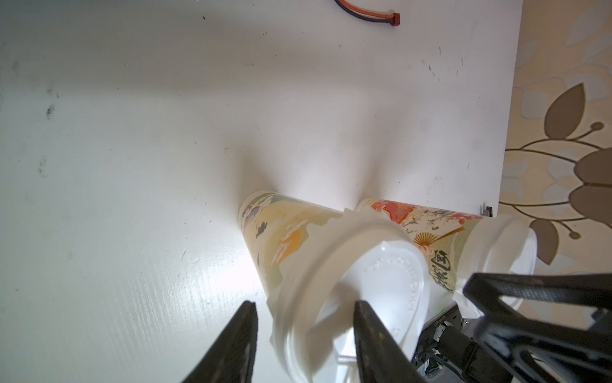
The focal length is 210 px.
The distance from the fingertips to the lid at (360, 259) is 33 millimeters.
